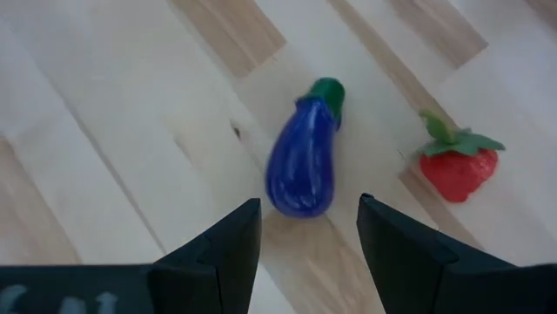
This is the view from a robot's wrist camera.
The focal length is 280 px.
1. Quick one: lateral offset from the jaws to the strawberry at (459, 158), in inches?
2.8 in to the right
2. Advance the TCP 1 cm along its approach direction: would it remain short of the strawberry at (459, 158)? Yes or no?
yes
